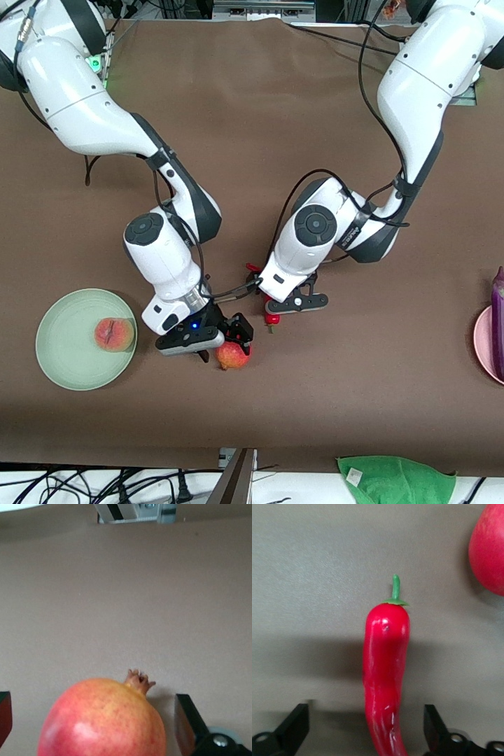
The pomegranate located at (x=101, y=726): lateral and vertical shift needed to align the TCP (cm)? Answer in JSON. Use signs: + is right and down.
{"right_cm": 0.4, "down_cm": 0.4}
Work out how far the pomegranate located at (x=101, y=726) is from the camera's viewpoint. Give it in cm. Answer in JSON.
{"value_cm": 14.4}
